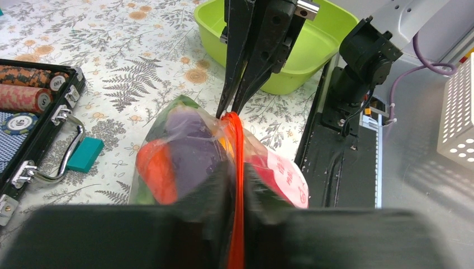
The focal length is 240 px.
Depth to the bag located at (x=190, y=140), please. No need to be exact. The bag located at (x=190, y=140) has a depth from the camera of 18 centimeters.
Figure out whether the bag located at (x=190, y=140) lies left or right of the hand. The side of the gripper that the bag located at (x=190, y=140) is on is the left.
